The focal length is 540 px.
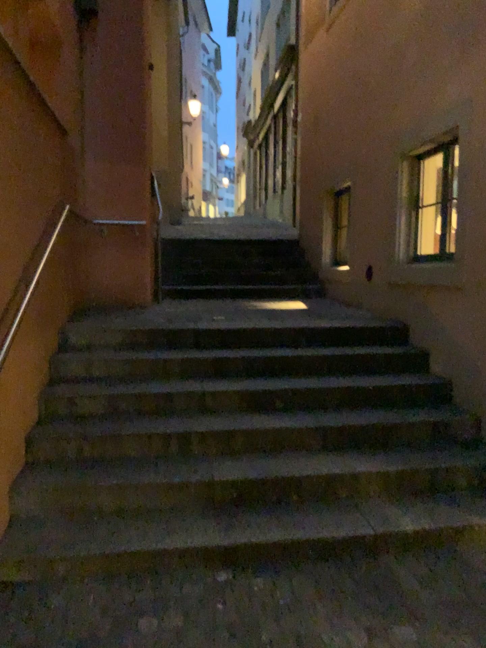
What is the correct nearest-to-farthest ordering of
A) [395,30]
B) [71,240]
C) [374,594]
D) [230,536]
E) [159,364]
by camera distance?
1. [374,594]
2. [230,536]
3. [159,364]
4. [71,240]
5. [395,30]

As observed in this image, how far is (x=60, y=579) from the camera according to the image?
2365 millimetres

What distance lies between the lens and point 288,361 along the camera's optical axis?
395cm

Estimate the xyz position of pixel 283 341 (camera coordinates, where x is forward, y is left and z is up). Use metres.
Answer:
(4.26, -0.33, -0.20)

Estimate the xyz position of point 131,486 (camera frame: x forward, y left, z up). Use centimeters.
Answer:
(277, 57, -87)

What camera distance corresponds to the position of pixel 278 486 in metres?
2.90

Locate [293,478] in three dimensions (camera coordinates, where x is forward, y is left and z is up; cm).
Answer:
(292, -28, -87)

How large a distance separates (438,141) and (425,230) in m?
0.69

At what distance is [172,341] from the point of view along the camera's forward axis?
162 inches

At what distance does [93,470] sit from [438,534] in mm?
1807

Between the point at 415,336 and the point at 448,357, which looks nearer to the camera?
the point at 448,357

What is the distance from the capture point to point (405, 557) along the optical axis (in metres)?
2.63

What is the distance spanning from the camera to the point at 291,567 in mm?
2549

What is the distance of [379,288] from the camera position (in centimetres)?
493

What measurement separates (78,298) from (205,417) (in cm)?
196

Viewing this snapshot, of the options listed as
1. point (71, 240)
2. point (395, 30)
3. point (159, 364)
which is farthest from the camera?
point (395, 30)

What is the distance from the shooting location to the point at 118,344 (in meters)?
4.03

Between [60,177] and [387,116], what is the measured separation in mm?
2822

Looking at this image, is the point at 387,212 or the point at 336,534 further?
the point at 387,212

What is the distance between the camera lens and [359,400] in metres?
3.69

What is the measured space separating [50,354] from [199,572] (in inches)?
76.5

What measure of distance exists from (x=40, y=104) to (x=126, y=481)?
2.39 meters

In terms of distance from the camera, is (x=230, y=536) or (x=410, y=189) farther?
(x=410, y=189)
